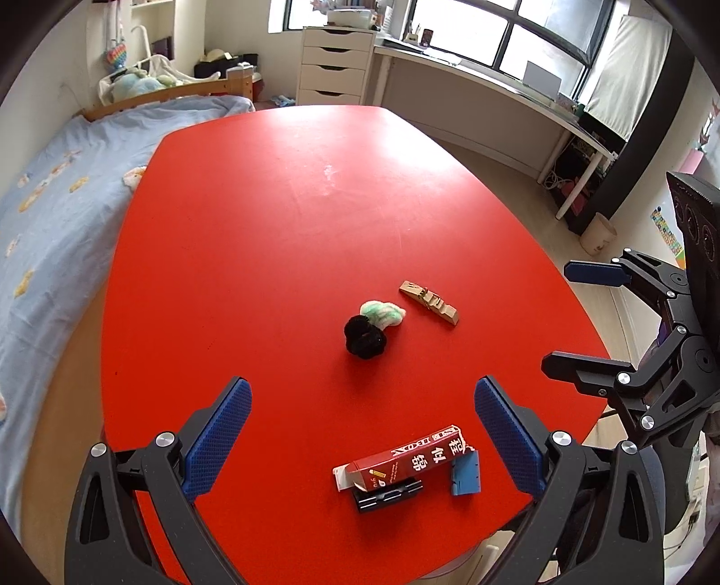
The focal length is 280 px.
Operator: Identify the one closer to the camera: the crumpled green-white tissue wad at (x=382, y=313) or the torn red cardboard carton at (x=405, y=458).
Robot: the torn red cardboard carton
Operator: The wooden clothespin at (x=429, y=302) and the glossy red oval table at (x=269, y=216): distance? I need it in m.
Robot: 0.186 m
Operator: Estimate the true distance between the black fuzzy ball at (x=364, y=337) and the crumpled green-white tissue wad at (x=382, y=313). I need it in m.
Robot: 0.026 m
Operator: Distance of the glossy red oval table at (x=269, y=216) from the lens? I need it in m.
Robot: 0.274 m
